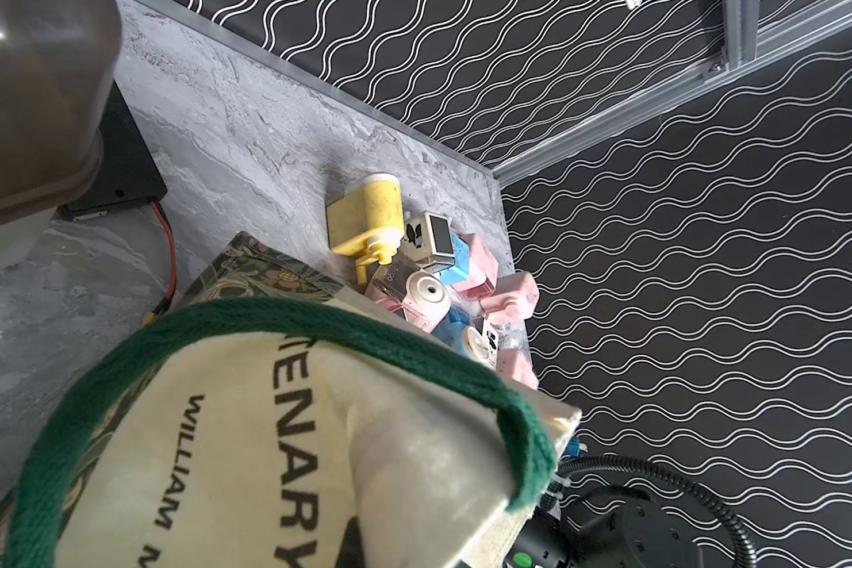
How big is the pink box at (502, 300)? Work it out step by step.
True size ≈ 10.5 cm
Edges: (481, 307), (538, 290)
Size in the image = √((538 - 481)² + (307 - 290)²) = 59 px
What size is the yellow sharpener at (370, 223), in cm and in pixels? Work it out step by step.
True size ≈ 9.0 cm
Edges: (336, 253), (401, 198)
Size in the image = √((401 - 336)² + (253 - 198)²) = 85 px
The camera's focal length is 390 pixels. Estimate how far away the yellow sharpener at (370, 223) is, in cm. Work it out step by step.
Depth = focal length × true size / size in the image = 390 × 9.0 / 85 = 41.3 cm
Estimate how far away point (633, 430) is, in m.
0.72
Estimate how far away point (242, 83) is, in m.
0.40
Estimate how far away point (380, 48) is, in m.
0.48
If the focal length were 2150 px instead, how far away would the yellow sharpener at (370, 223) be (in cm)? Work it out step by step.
Depth = focal length × true size / size in the image = 2150 × 9.0 / 85 = 227.6 cm
